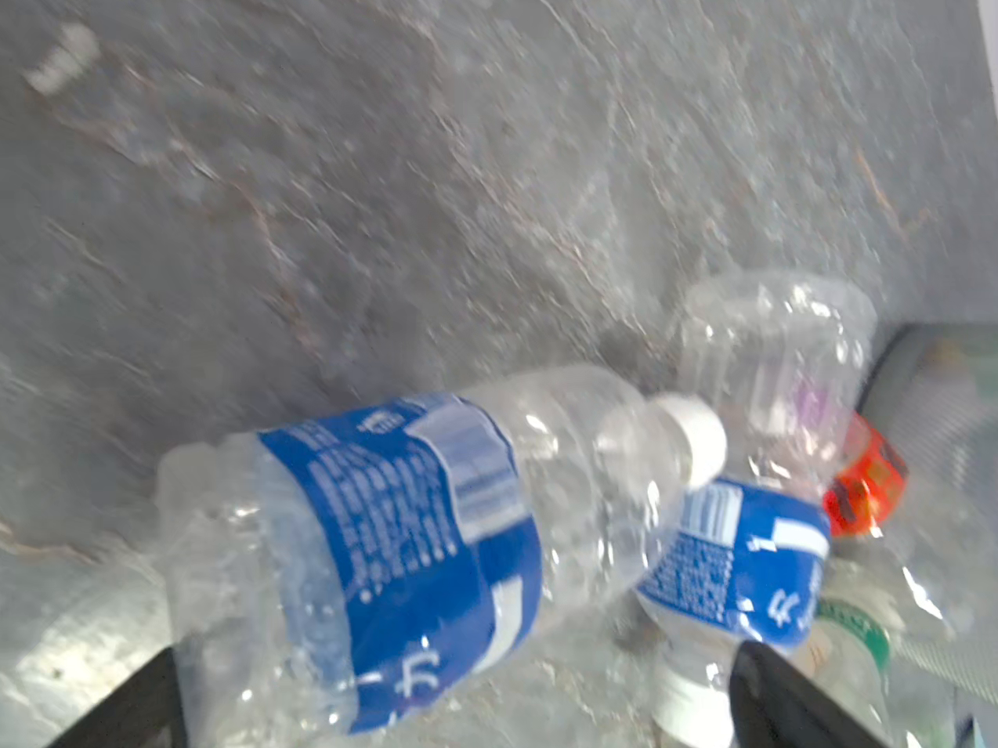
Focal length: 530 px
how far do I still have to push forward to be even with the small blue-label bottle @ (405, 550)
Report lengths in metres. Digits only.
0.009
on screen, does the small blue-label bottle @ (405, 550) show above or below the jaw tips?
Above.
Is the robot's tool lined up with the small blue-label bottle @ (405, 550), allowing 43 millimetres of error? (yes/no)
Yes.
